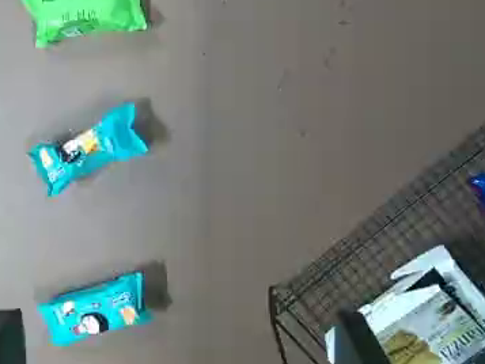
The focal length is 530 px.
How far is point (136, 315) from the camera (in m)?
0.56
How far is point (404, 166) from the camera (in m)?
0.54
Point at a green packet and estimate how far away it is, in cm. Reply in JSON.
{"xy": [106, 7], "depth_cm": 52.3}
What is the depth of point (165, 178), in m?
0.57
